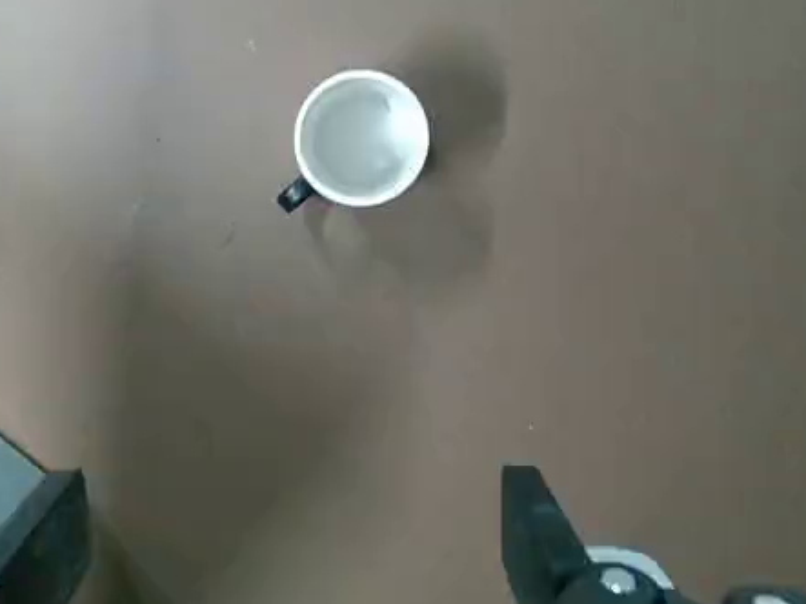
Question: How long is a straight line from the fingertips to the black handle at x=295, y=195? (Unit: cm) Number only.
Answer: 37.4

